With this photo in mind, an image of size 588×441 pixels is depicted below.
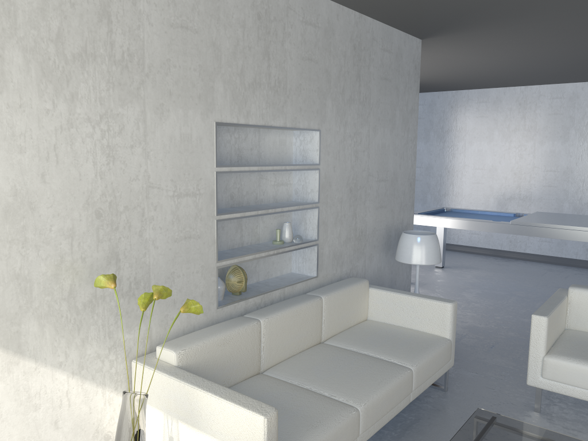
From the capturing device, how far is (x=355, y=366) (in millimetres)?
2751

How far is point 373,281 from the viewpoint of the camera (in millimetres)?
4097

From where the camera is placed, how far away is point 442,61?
541cm

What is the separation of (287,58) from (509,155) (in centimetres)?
547

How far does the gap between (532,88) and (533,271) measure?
8.42 feet

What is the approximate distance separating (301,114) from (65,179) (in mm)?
1565

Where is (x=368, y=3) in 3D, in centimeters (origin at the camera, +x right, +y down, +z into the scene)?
(49, -142, 334)

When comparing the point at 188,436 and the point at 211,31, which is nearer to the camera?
the point at 188,436

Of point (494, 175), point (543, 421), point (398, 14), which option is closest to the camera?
point (543, 421)

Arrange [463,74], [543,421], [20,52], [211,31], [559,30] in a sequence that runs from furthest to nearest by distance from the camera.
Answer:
[463,74]
[559,30]
[543,421]
[211,31]
[20,52]

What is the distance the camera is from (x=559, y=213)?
592 cm

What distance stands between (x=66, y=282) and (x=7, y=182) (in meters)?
0.45

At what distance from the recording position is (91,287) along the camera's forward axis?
6.99ft

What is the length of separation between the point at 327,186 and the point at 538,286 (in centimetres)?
380

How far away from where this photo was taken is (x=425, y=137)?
8205mm

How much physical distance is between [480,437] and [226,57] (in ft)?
7.37

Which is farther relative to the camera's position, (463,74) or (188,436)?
(463,74)

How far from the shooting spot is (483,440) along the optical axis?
2399 millimetres

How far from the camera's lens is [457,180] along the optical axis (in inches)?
313

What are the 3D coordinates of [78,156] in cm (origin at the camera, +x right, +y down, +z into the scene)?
(-86, -26, 204)

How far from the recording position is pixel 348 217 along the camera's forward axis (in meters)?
3.71

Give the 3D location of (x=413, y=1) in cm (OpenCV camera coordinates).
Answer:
(77, -141, 329)

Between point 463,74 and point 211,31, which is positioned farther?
point 463,74
